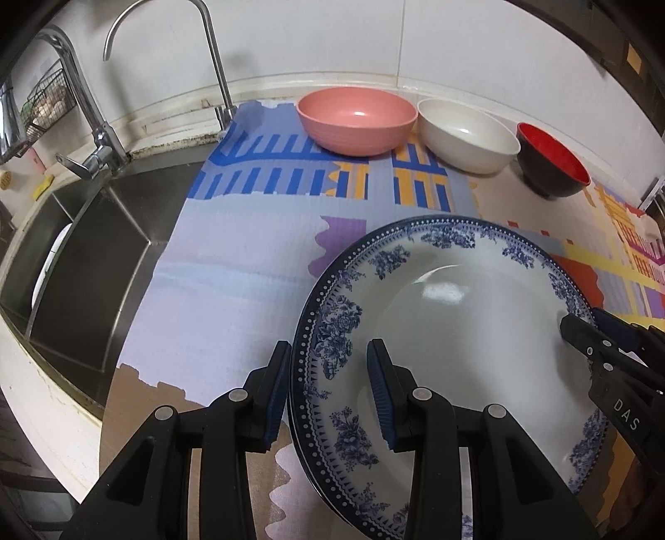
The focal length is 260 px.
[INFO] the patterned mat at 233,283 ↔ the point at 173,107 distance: 38.9 centimetres.
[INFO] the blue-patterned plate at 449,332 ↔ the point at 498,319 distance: 4.0 centimetres.
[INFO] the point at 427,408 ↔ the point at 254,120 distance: 36.2 centimetres.
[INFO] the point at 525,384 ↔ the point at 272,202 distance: 24.3 centimetres.
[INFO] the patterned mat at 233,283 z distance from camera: 18.0 centimetres.
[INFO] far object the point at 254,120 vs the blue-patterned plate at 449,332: The point at 254,120.
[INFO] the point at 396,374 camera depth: 9.1 centimetres.
